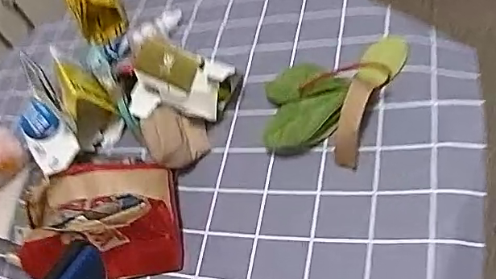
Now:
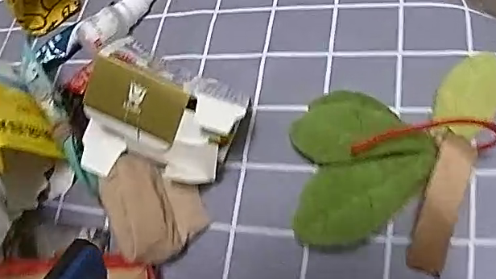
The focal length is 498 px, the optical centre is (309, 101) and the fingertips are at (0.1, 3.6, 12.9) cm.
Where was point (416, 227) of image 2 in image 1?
[336, 133]
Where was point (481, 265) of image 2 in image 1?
[384, 162]
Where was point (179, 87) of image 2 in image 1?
[195, 57]
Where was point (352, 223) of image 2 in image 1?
[297, 131]
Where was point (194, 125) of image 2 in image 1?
[203, 77]
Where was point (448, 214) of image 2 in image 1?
[354, 125]
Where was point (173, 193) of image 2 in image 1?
[189, 129]
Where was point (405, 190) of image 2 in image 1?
[330, 112]
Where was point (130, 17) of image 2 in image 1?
[164, 29]
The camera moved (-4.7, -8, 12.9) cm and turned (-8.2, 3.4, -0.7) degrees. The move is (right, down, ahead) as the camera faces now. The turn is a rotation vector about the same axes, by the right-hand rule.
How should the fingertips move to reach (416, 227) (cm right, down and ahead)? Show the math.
In image 1: (336, 133)
Lens distortion: small
Without the rotation = (336, 133) rotated by (8.2, -3.4, 0.7) degrees = (306, 62)
Parallax in y = 62 − 227 = -165 px
Pixels from centre = 62 − 101 = -39 px
Depth = (focal length × move down − pixels from centre × move ahead) / parallax = (498 × (-8) − (-39) × 12.9) / (-165) = (-3984 − (-503.1)) / (-165) = -3480.9 / (-165) = 21.1 cm
Right of the camera ≈ 4.7 cm
Down from the camera ≈ 5.6 cm
Offset = (right, down, depth) − fingertips = (4.7, 5.6, 21.1) − (0.1, 3.6, 12.9) = (4.6, 2.0, 8.2) cm
Between the fingers? no
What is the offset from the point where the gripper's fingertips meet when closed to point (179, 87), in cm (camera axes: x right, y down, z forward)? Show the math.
In image 1: (195, 57)
Lens distortion: small
Without the rotation = (195, 57) rotated by (8.2, -3.4, 0.7) degrees = (161, -19)
Parallax in y = -19 − 87 = -106 px
Pixels from centre = -19 − 101 = -120 px
Depth = (focal length × move down − pixels from centre × move ahead) / parallax = (498 × (-8) − (-120) × 12.9) / (-106) = (-3984 − (-1548)) / (-106) = -2436 / (-106) = 23.0 cm
Right of the camera = (x − centre x) × depth / focal length = (179 − 309) × 23.0 / 498 = -6.0 cm
Down from the camera = (y − centre y) × depth / focal length = (87 − 101) × 23.0 / 498 = -0.6 cm
Offset = (right, down, depth) − fingertips = (-6.0, -0.6, 23.0) − (0.1, 3.6, 12.9) = (-6.1, -4.2, 10.1) cm
Between the fingers? no
